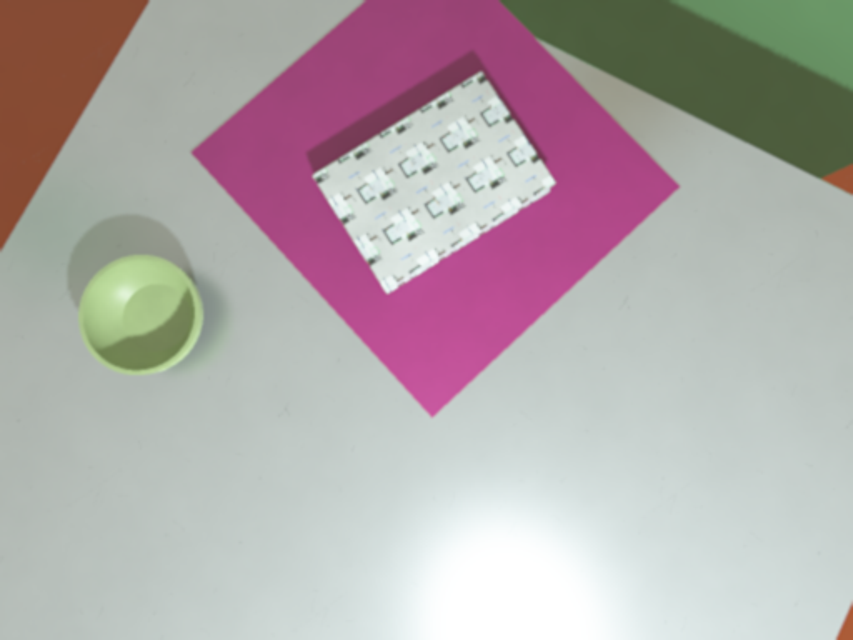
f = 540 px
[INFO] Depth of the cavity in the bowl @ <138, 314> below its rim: 4 cm
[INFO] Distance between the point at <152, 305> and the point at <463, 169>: 37 cm
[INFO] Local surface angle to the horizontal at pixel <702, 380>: 0°
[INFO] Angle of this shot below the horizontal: 85°
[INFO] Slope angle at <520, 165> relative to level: 0°
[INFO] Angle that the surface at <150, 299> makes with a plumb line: 90°
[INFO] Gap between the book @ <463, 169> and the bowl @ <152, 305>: 16 cm
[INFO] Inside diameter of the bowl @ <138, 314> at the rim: 11 cm
